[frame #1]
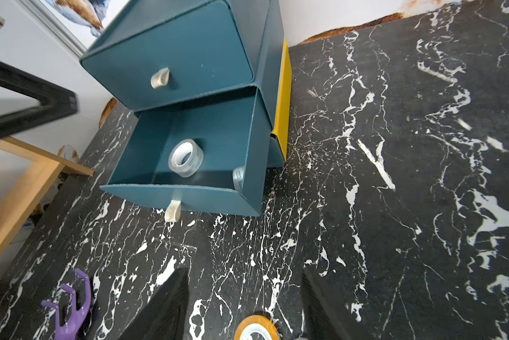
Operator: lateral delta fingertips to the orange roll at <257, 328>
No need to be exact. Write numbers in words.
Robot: Thirteen millimetres to the right.
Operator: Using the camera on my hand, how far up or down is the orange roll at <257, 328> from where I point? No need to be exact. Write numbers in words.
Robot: One hundred sixty-eight millimetres down.
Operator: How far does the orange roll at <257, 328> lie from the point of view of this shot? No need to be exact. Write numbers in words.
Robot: Two hundred twenty-five millimetres.
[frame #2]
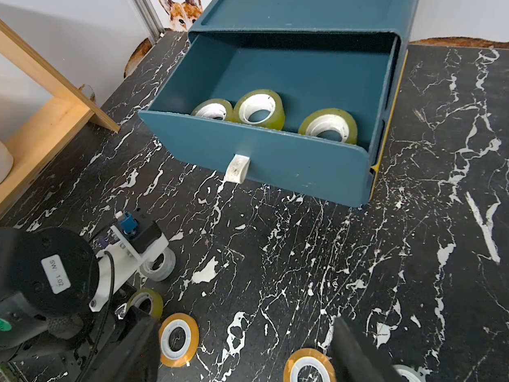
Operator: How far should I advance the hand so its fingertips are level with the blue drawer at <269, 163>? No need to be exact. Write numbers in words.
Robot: One hundred twenty-eight millimetres.
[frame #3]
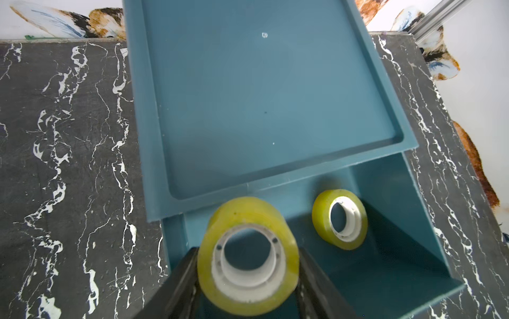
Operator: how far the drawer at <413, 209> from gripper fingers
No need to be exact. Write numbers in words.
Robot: One hundred thirty-eight millimetres.
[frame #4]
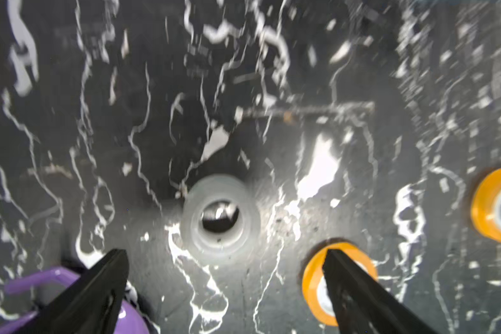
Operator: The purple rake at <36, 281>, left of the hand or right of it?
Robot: Left.
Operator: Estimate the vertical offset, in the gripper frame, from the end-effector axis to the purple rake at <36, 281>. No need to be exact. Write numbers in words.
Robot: Thirty-seven millimetres down.
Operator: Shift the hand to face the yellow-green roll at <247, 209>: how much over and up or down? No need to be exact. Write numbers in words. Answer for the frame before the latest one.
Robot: One millimetre to the left / twenty-eight millimetres up.
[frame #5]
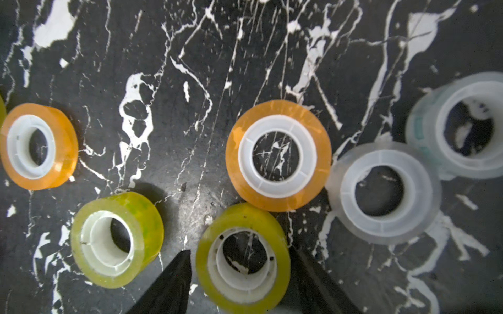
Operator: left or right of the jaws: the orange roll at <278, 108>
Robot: Right.
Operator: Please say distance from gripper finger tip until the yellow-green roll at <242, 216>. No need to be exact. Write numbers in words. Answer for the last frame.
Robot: Twenty-six millimetres.
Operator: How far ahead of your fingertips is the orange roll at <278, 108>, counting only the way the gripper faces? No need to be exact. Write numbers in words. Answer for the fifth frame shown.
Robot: Thirty millimetres.
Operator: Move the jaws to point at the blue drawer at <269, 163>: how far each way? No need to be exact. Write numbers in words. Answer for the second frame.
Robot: Sixteen millimetres to the right / one millimetre up.
